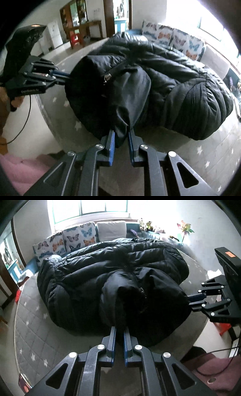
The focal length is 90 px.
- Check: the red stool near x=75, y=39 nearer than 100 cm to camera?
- no
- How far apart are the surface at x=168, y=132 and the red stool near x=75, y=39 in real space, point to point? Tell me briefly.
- approx 324.4 cm
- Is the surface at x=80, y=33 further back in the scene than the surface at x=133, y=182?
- yes
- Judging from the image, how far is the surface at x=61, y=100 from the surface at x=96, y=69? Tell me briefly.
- My estimate is 20.7 cm.
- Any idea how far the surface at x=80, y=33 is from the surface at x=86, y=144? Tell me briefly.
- My estimate is 285.8 cm.
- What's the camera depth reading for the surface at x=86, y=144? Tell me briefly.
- Roughly 19.6 cm from the viewpoint.
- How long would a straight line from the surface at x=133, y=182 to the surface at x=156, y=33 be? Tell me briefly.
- Estimated: 182.6 cm.
